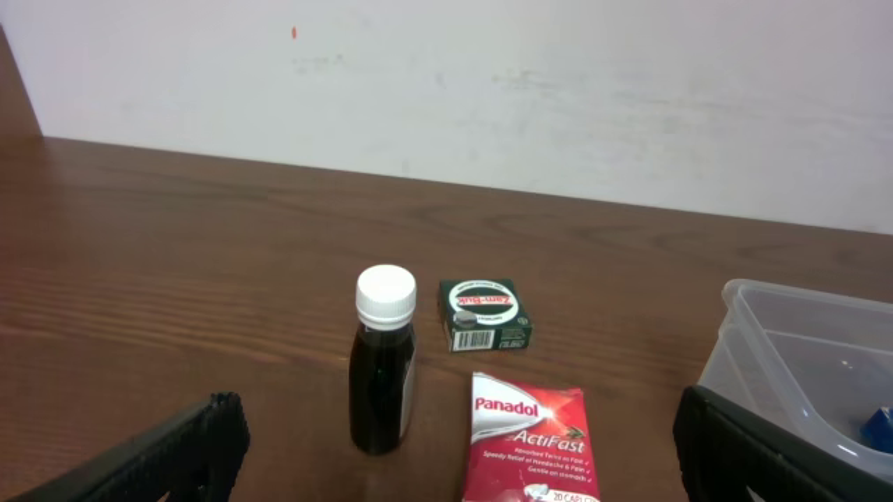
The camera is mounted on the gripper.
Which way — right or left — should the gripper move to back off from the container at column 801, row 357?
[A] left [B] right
A

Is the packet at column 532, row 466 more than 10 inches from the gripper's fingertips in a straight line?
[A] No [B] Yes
A

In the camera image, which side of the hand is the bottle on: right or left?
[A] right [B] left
B

